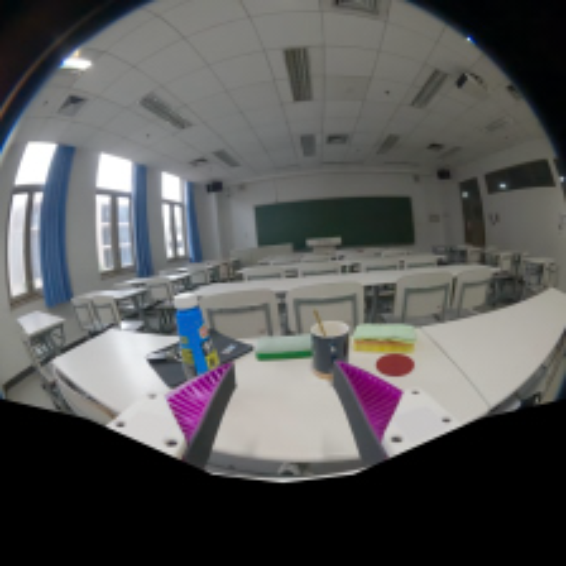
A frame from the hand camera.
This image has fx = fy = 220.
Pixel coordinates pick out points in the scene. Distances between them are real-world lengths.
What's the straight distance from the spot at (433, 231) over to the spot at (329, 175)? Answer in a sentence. Taking depth into account, the spot at (433, 231) and the spot at (329, 175) are 3.96 metres apart.
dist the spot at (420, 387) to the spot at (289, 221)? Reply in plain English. Straight-line distance, the spot at (420, 387) to the spot at (289, 221): 6.37 metres.
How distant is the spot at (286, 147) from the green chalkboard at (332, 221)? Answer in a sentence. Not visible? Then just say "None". Between the green chalkboard at (332, 221) and the spot at (286, 147), the distance is 2.67 metres.
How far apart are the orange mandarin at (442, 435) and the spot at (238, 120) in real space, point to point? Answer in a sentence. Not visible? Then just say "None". None
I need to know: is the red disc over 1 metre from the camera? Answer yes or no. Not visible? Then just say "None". No
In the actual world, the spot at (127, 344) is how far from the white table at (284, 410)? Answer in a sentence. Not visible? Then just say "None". The distance from the spot at (127, 344) to the white table at (284, 410) is 0.64 metres.
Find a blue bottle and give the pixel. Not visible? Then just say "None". (190, 332)
